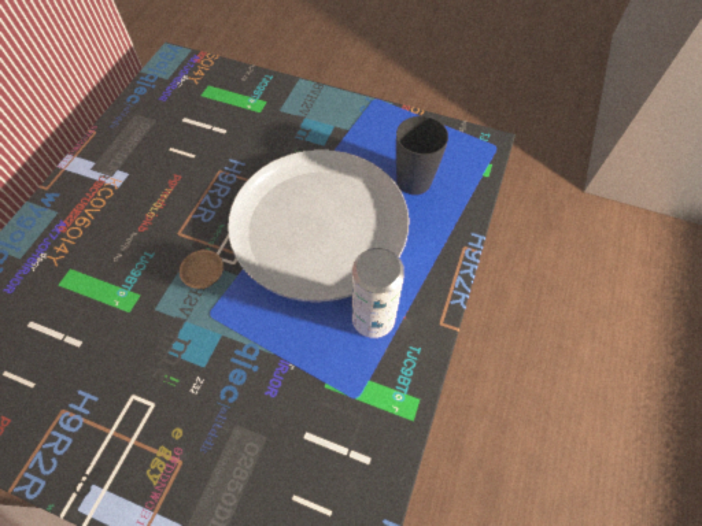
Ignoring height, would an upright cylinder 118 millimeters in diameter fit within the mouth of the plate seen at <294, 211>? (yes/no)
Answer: Yes.
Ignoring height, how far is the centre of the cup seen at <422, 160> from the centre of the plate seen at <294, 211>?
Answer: 160 millimeters.
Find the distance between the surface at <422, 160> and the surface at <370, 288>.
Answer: 226 millimeters.
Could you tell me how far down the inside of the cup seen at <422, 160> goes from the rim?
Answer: 90 millimeters.
